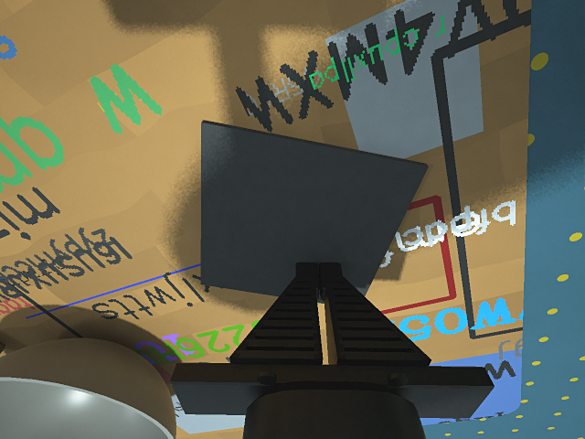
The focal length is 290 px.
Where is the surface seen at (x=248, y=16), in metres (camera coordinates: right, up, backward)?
(-0.012, 0.055, -0.079)

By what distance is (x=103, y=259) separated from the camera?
0.438ft

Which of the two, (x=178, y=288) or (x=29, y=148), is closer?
(x=29, y=148)

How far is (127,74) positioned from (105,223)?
6.3 cm

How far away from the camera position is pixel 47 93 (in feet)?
0.30

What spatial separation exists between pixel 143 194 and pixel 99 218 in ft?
0.08

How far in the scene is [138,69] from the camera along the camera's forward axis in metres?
0.09

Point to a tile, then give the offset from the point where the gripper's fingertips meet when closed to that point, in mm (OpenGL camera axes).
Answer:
(295, 208), offset (-10, 25, 17)

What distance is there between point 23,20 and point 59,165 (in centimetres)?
4.5

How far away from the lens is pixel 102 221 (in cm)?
12.1

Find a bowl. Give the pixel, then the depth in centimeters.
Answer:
(79, 409), 19.3 centimeters

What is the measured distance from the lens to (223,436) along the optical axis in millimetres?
248

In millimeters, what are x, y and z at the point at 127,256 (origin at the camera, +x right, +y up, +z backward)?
(-75, -17, -132)

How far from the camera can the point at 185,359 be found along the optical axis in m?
0.18

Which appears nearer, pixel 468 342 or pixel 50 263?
pixel 50 263

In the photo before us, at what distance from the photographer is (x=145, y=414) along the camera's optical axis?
13.8cm

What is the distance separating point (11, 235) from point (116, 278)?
46mm

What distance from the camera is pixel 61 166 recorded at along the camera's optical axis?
10.7cm
